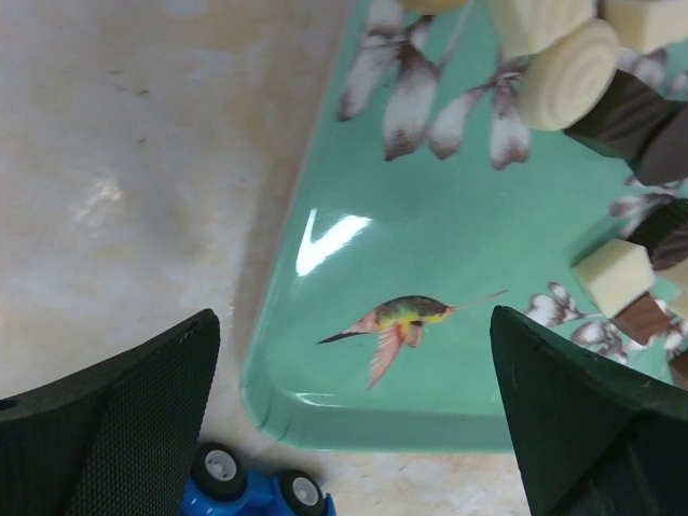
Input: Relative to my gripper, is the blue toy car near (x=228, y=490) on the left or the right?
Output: left
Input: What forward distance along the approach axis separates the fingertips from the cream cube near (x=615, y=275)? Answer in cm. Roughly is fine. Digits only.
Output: 4
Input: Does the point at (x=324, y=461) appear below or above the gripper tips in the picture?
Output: below
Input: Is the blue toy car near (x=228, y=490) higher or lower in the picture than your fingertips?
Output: lower
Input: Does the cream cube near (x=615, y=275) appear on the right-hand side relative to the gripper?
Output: yes
